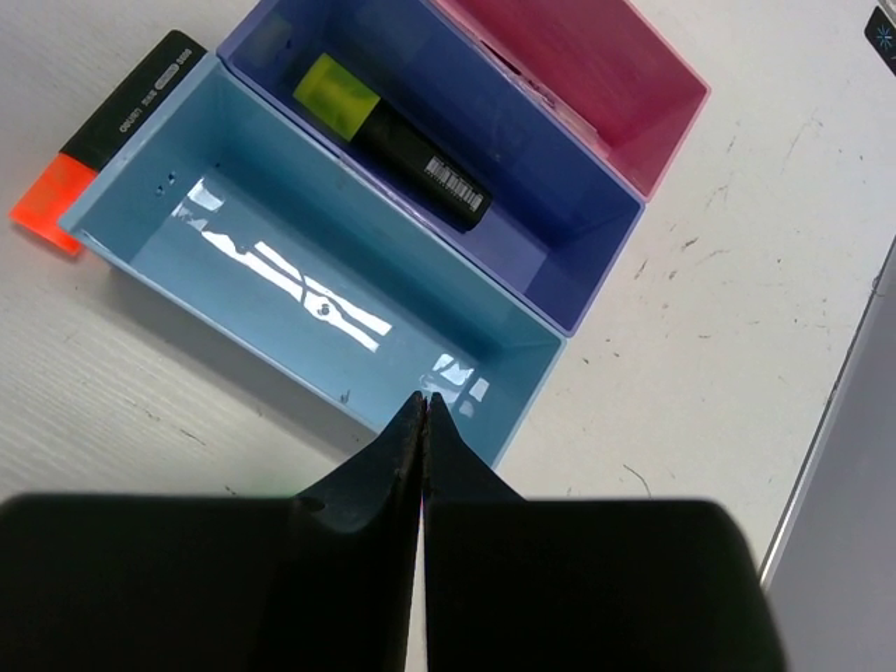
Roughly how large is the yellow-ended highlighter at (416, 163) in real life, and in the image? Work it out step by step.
True size ≈ 10.4 cm
Edge pixels: (307, 74), (482, 216)
Size in pixels = √((482 − 307)² + (216 − 74)²) = 225 px
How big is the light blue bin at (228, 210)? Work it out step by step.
True size ≈ 16.6 cm
Edge pixels: (133, 137), (508, 439)
Size in pixels = √((508 − 133)² + (439 − 137)²) = 481 px
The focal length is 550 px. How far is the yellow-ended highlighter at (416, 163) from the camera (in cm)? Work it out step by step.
Depth = focal length × true size ÷ size in pixels = 550 × 10.4 ÷ 225 = 25.4 cm
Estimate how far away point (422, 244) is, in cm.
21.7
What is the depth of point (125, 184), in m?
0.175
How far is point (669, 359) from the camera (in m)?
0.339
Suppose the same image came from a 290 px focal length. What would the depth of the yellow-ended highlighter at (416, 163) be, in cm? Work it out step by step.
Depth = focal length × true size ÷ size in pixels = 290 × 10.4 ÷ 225 = 13.4 cm
